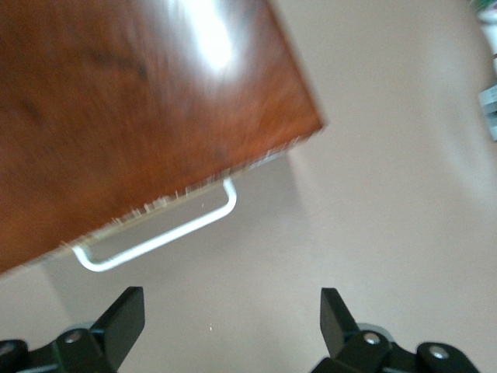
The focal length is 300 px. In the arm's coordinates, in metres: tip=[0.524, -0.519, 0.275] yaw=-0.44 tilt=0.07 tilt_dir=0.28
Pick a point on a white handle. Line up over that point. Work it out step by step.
White handle: at (220, 213)
Going straight down, the gripper lands at: (233, 224)
Error right in the image ≈ -0.020 m
Error up in the image ≈ 0.016 m
Image right, in the arm's axes = (cos(yaw), sin(yaw)) = (cos(-0.44), sin(-0.44)) = (0.905, -0.426)
Image up, in the arm's axes = (-sin(yaw), cos(yaw)) = (0.426, 0.905)
Move = error right · image right + error up · image up = -0.020 · (0.905, -0.426) + 0.016 · (0.426, 0.905) = (-0.011, 0.023) m
Target = tip + move = (0.524, -0.519) + (-0.011, 0.023) = (0.513, -0.496) m
Distance to move = √((-0.011)² + 0.023²) = 0.025 m
Already lined up (within 0.02 m)? 0.025 ≥ 0.02, so no
